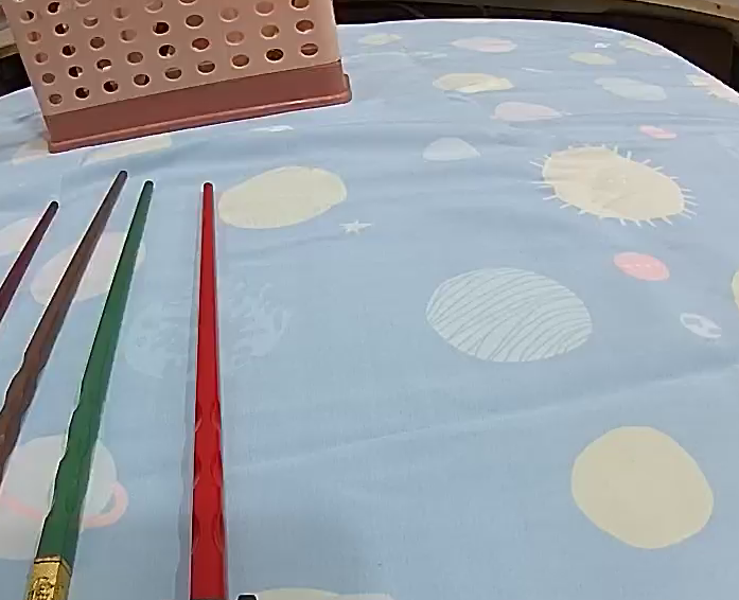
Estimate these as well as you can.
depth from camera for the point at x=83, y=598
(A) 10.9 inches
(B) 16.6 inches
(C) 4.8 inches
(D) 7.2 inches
(C)
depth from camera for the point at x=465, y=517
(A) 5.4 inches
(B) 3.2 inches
(A)
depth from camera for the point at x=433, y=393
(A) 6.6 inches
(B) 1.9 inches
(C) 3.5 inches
(A)
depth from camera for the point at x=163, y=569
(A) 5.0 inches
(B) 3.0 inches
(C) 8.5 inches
(A)
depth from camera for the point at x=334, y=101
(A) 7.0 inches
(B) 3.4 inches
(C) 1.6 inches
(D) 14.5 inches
(D)
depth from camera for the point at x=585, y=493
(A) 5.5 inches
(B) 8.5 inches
(A)
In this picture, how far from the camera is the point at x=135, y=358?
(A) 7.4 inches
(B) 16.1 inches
(A)
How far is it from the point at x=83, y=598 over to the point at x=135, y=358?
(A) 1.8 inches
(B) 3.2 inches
(B)
